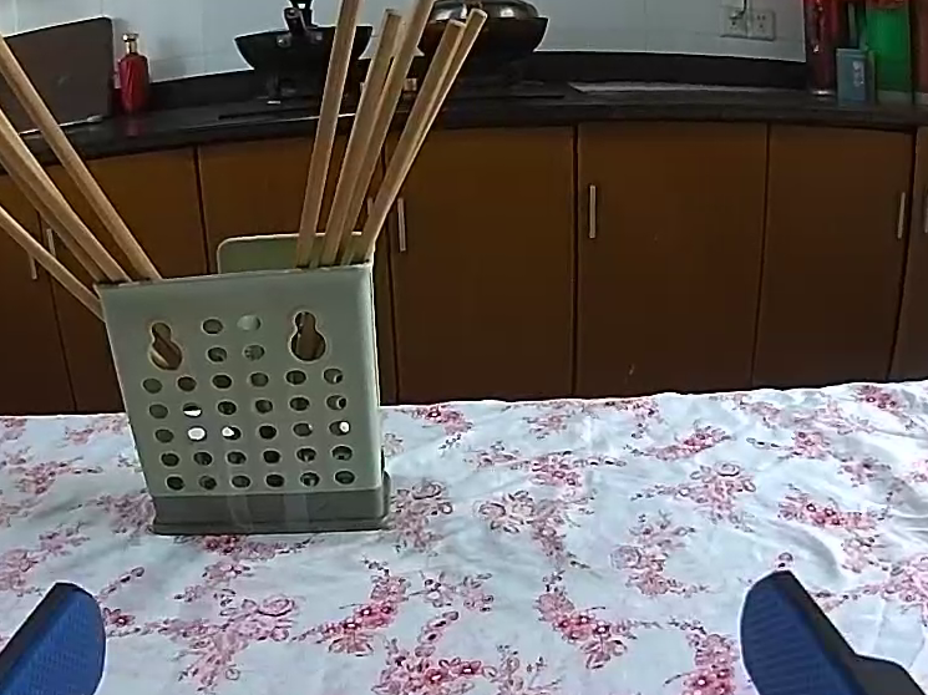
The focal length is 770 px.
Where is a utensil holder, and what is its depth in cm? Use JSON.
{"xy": [249, 368], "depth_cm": 34.8}
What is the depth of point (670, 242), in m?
1.476
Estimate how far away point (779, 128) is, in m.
1.379
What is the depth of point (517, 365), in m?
1.583
